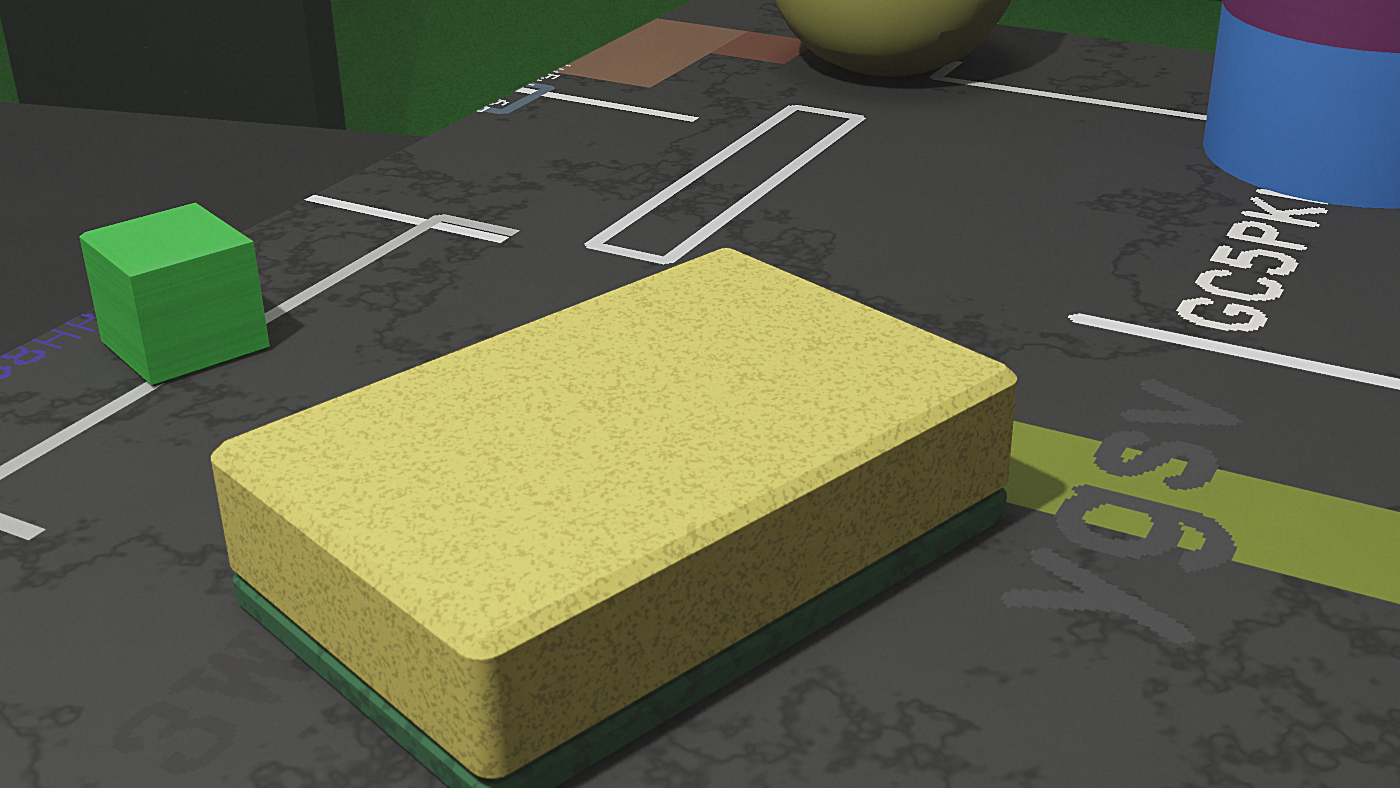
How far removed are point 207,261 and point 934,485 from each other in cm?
16.0

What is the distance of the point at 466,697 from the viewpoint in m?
0.223

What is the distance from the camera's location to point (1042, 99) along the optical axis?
49.6cm

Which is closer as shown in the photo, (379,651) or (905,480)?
(379,651)

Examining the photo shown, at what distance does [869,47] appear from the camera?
1.608ft

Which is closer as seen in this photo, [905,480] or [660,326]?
[905,480]

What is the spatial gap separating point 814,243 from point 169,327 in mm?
152

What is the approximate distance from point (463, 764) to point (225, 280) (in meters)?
0.153

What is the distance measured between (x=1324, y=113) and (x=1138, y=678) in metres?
0.211

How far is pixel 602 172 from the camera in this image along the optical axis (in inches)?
17.69

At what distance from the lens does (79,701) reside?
257mm

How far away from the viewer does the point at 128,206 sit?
43.8 centimetres

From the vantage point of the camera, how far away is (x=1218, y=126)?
44.4cm

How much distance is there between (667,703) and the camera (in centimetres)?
24.8

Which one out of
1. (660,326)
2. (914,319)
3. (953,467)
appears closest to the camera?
(953,467)

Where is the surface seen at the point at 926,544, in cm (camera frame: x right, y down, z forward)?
(3.8, 2.5, 28.2)

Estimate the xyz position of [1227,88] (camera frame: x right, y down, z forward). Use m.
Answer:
(0.138, -0.080, 0.437)
